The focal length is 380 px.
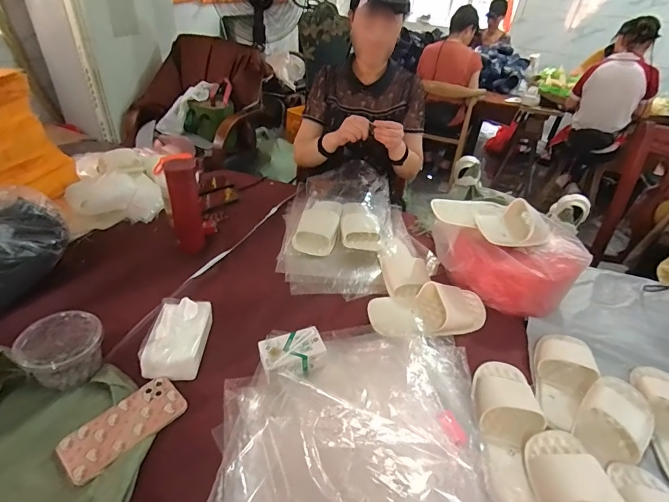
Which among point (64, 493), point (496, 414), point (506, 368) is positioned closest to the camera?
point (64, 493)

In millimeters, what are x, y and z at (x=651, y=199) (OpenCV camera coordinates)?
(1018, -166, 1204)

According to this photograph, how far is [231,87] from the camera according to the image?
69.63 inches

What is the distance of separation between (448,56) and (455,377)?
2038mm

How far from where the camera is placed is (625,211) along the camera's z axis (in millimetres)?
1239

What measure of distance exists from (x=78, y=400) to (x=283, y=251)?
49.1 centimetres

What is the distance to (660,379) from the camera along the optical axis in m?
0.677

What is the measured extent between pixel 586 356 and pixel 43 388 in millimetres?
933

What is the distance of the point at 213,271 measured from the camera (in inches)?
32.87

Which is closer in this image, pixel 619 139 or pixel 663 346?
pixel 663 346

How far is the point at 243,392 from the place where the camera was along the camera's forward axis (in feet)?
1.942

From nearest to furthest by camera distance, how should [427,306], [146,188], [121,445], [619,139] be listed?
[121,445], [427,306], [146,188], [619,139]

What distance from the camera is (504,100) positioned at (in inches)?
90.83

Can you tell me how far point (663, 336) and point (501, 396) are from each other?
16.81 inches

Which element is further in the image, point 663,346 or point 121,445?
point 663,346

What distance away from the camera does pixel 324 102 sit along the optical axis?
1.193 m

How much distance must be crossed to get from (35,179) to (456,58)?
2.035m

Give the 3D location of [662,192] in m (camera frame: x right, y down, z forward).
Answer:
(1.037, -0.185, 1.188)

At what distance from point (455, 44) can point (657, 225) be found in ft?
4.584

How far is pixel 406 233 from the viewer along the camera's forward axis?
1.029 m

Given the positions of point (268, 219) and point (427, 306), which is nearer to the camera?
point (427, 306)

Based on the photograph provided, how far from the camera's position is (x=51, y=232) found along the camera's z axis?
0.734 m

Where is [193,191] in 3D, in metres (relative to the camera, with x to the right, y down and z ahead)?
(-0.315, -0.133, 0.840)
